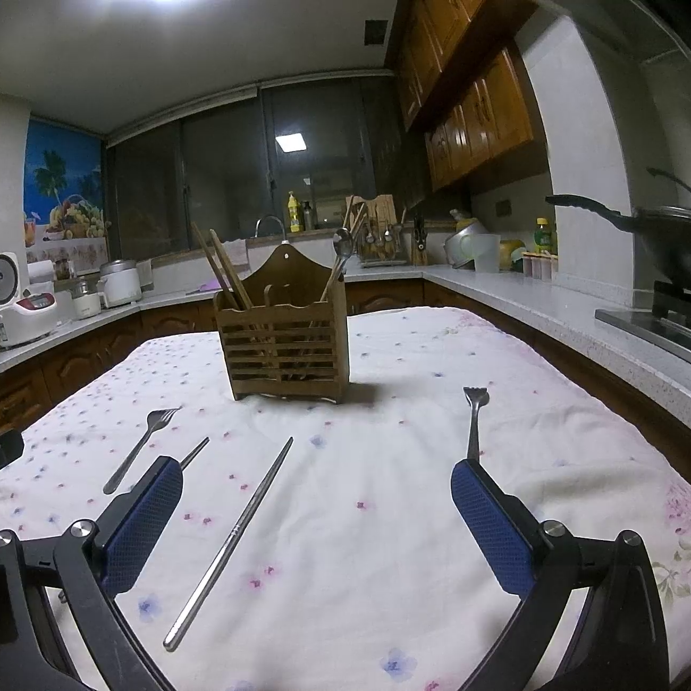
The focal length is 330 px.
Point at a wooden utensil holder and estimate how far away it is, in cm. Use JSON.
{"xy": [288, 346], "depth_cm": 36.8}
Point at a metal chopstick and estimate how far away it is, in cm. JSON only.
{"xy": [194, 605], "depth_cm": 13.9}
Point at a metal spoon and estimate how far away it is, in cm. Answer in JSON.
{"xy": [477, 397], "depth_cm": 33.1}
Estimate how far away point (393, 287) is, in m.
1.40
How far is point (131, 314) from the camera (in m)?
1.48
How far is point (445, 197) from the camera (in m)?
1.82
